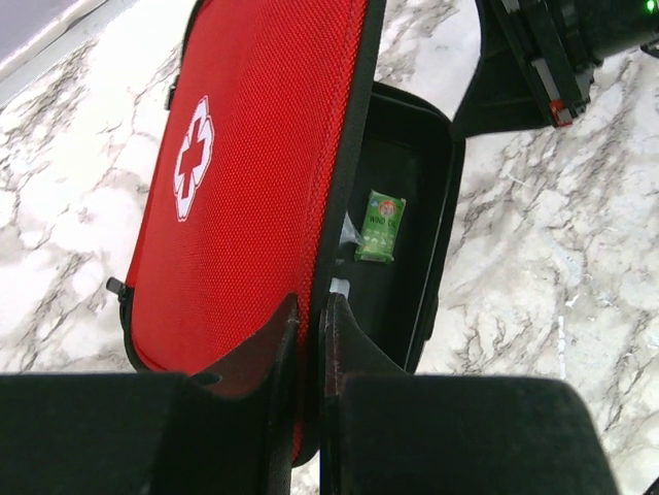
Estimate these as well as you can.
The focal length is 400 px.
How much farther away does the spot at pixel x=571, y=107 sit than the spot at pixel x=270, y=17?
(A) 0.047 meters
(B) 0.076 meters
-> B
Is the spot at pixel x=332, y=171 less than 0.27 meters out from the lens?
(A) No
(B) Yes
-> B
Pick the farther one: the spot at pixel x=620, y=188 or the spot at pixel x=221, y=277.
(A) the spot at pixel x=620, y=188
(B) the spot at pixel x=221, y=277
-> A
